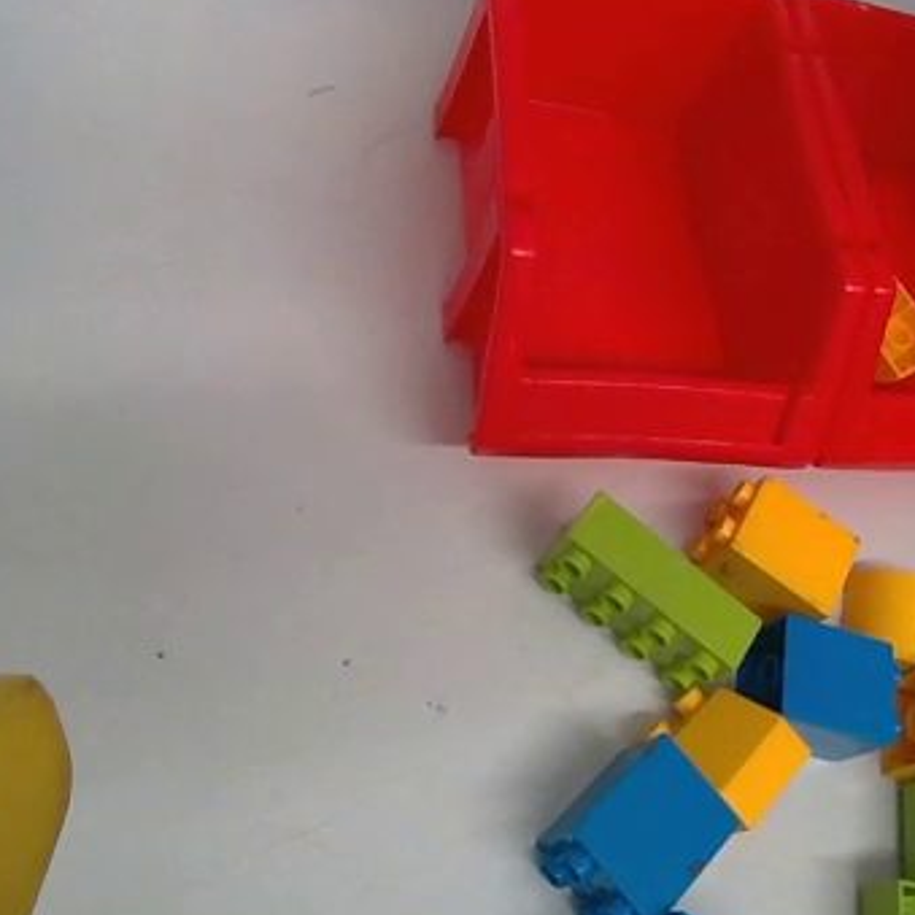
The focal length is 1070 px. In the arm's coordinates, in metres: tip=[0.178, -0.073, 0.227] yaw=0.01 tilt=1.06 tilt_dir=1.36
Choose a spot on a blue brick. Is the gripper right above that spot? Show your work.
Blue brick: at (646, 827)
Where the gripper would land: (280, 909)
Offset right in the picture ≈ 0.087 m
Offset up in the picture ≈ 0.019 m
Picture right, in the arm's axes = (cos(yaw), sin(yaw)) = (cos(0.01), sin(0.01)) = (1.000, 0.010)
Picture up, in the arm's axes = (-sin(yaw), cos(yaw)) = (-0.010, 1.000)
Move = offset right × picture right + offset up × picture up = 0.087 × (1.000, 0.010) + 0.019 × (-0.010, 1.000) = (0.087, 0.020) m
New position = tip + move = (0.178, -0.073) + (0.087, 0.020) = (0.265, -0.053) m
Length of the move = √(0.087² + 0.020²) = 0.089 m
Lined up (within 0.02 m)? 0.089 ≥ 0.02, so no
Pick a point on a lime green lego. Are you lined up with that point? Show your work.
Lime green lego: at (630, 584)
Where the gripper would land: (280, 909)
Offset right in the picture ≈ 0.085 m
Offset up in the picture ≈ 0.085 m
Picture right, in the arm's axes = (cos(yaw), sin(yaw)) = (cos(0.01), sin(0.01)) = (1.000, 0.010)
Picture up, in the arm's axes = (-sin(yaw), cos(yaw)) = (-0.010, 1.000)
Move = offset right × picture right + offset up × picture up = 0.085 × (1.000, 0.010) + 0.085 × (-0.010, 1.000) = (0.084, 0.086) m
New position = tip + move = (0.178, -0.073) + (0.084, 0.086) = (0.262, 0.013) m
Length of the move = √(0.084² + 0.086²) = 0.120 m
Lined up (within 0.02 m)? 0.120 ≥ 0.02, so no
